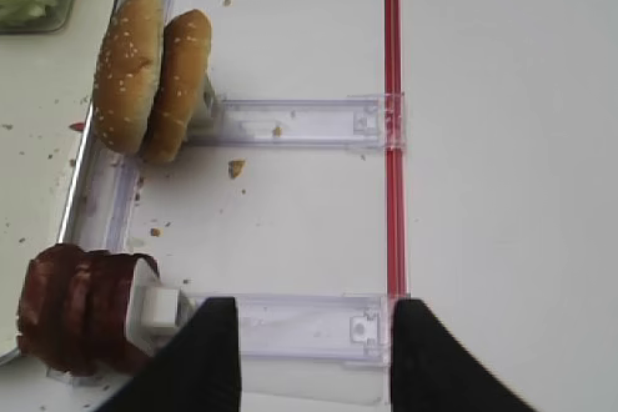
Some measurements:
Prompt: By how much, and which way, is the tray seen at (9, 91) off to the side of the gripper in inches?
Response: Left: 8.0 in.

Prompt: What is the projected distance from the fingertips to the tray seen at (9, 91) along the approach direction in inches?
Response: 12.1 in.

